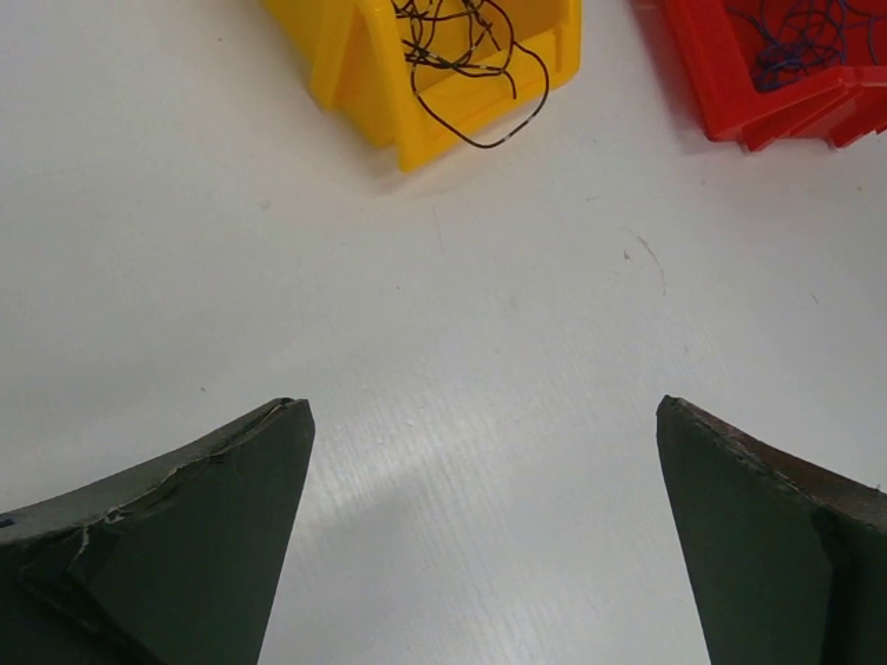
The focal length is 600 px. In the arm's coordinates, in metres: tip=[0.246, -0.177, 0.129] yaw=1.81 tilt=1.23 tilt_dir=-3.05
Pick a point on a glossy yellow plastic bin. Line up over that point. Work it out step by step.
Glossy yellow plastic bin: at (347, 33)
Spot straight below the gripper: (382, 463)
Gap right in the picture: about -0.037 m
Gap up in the picture: about 0.151 m
Picture right, in the arm's axes = (cos(yaw), sin(yaw)) = (cos(1.81), sin(1.81)) = (-0.237, 0.972)
Picture up, in the arm's axes = (-sin(yaw), cos(yaw)) = (-0.972, -0.237)
Move = gap right * picture right + gap up * picture up = -0.037 * (-0.237, 0.972) + 0.151 * (-0.972, -0.237) = (-0.138, -0.072) m
Goal = tip + move = (0.246, -0.177) + (-0.138, -0.072) = (0.108, -0.249) m
Distance to move = sqrt((-0.138)^2 + (-0.072)^2) = 0.156 m
Lined up before moving (within 0.02 m)? 0.156 >= 0.02, so no
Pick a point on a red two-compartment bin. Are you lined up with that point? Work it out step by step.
Red two-compartment bin: at (877, 82)
Spot straight below the gripper: (382, 463)
Gap right in the picture: about 0.238 m
Gap up in the picture: about 0.205 m
Picture right, in the arm's axes = (cos(yaw), sin(yaw)) = (cos(1.81), sin(1.81)) = (-0.237, 0.972)
Picture up, in the arm's axes = (-sin(yaw), cos(yaw)) = (-0.972, -0.237)
Move = gap right * picture right + gap up * picture up = 0.238 * (-0.237, 0.972) + 0.205 * (-0.972, -0.237) = (-0.256, 0.183) m
Goal = tip + move = (0.246, -0.177) + (-0.256, 0.183) = (-0.010, 0.006) m
Distance to move = sqrt((-0.256)^2 + 0.183^2) = 0.315 m
Lined up (within 0.02 m)? 0.315 >= 0.02, so no
